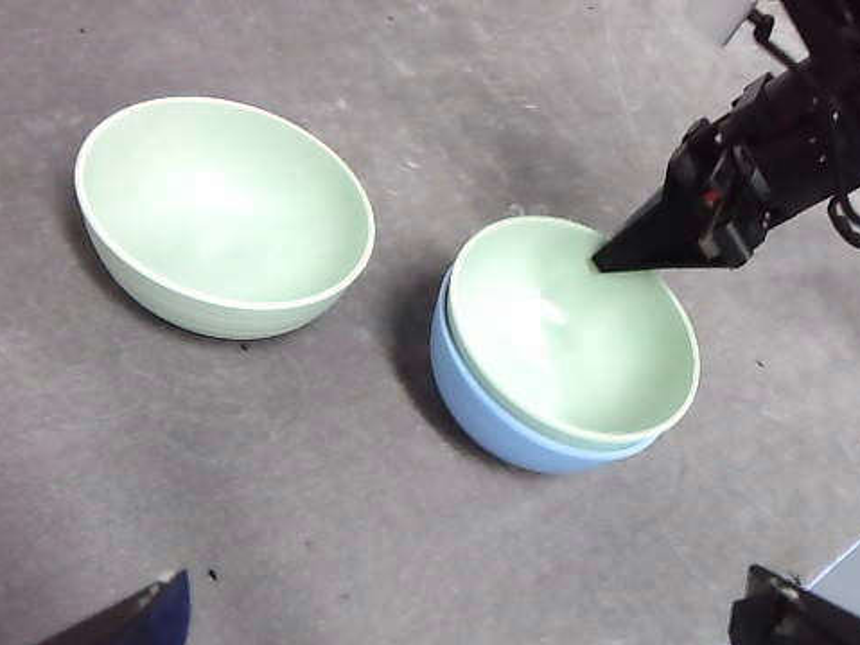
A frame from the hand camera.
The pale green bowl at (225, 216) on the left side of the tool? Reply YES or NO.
YES
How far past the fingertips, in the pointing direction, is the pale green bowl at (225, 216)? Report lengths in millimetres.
I'd say 337mm.
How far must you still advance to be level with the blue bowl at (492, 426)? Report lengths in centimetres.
I'd say 24.8cm.
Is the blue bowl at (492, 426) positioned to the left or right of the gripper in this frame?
Easy: right.
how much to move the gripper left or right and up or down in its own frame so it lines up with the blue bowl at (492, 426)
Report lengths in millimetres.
The gripper should go 12mm right and 61mm down.
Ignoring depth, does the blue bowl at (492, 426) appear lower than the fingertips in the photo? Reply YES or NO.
NO.
